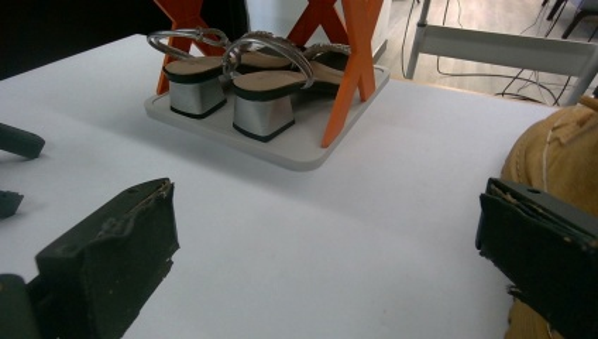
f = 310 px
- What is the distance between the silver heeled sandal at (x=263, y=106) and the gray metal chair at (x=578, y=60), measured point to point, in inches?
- Looks like 67 inches.
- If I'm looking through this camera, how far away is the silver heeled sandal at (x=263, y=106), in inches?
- It's roughly 11 inches from the lens.
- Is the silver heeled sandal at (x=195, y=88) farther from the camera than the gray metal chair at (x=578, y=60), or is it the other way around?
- The gray metal chair, by depth.
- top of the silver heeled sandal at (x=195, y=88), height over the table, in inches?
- Its top is 4 inches up.
